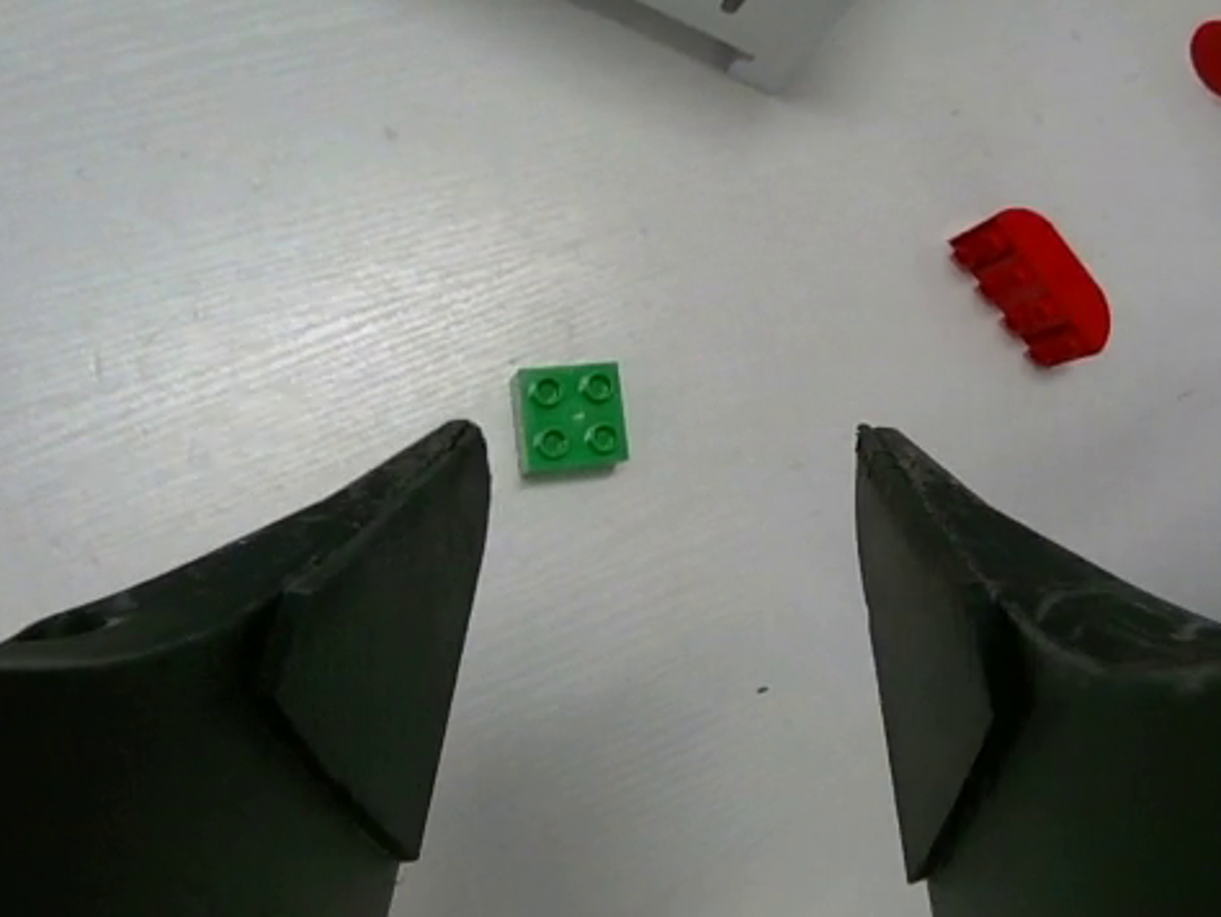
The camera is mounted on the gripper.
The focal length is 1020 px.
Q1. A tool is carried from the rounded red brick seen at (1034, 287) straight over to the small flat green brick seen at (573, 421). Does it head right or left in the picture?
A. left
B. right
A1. A. left

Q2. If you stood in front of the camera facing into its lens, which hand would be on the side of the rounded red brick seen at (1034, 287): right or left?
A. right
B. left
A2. B. left

